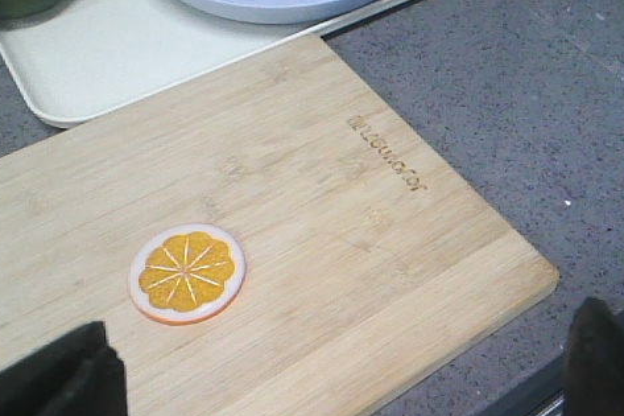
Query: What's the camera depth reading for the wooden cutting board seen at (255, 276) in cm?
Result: 32.9 cm
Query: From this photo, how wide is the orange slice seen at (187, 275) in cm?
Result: 5.7 cm
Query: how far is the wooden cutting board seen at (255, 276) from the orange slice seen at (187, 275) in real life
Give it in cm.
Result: 3.3 cm
